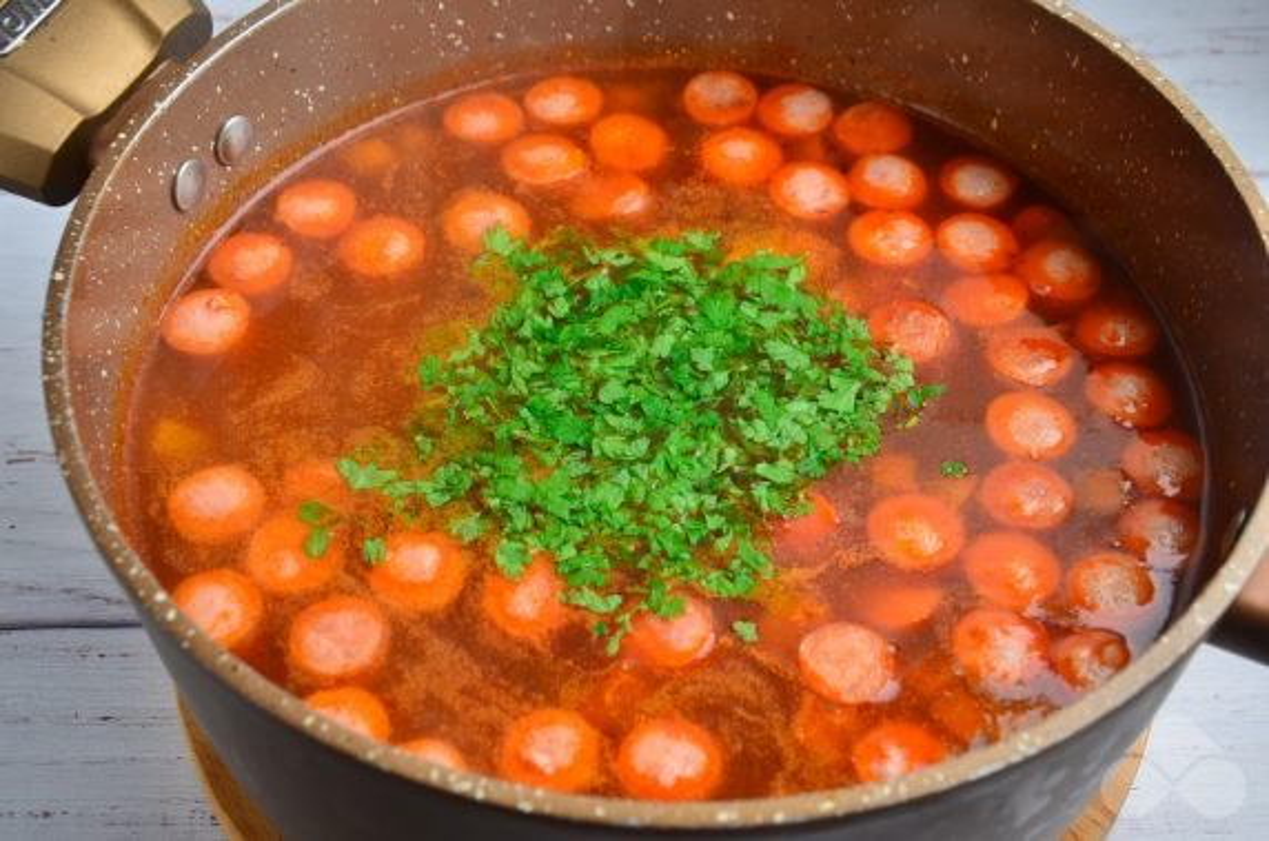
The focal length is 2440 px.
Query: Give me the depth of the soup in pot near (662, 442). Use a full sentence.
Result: The soup in pot near (662, 442) sits 0.504 m from the camera.
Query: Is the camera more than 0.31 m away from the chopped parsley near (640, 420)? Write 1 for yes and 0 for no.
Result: 1
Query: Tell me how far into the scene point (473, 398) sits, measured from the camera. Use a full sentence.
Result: The estimated depth of point (473, 398) from the camera is 0.512 m.
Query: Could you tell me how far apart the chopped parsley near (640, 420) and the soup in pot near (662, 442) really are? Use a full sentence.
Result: In the real scene, the chopped parsley near (640, 420) and the soup in pot near (662, 442) are separated by 0.007 m, point to point.
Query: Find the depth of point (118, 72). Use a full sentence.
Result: The distance from the camera to point (118, 72) is 0.506 m.
